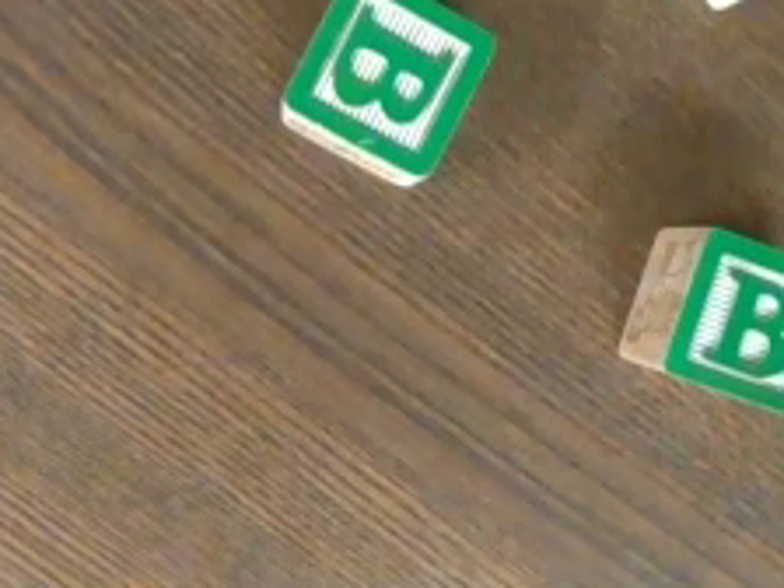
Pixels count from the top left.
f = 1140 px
<question>Could you tell me the width of the green cube at [400, 54]? [mm] Number only.</question>
<answer>30</answer>
<question>Looking at this photo, what's the depth of the green cube at [400, 54]? [mm] Number only.</question>
<answer>207</answer>
